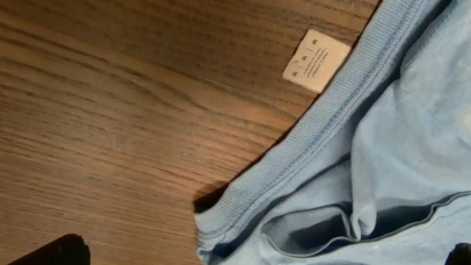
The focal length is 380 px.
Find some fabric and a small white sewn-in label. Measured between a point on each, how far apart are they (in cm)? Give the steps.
Fabric: at (462, 143), depth: about 20.2 cm
Small white sewn-in label: at (318, 58), depth: about 17.5 cm
Gap in the image plane: about 9.1 cm
Depth gap = 20.2 - 17.5 = 2.7 cm
Straight-line distance = sqrt(gap in the image plane^2 + depth gap^2) = sqrt(9.1^2 + 2.7^2) = 9.5 cm
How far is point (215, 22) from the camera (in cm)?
16.0
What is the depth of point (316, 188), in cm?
21.1
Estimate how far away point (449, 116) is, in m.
0.192
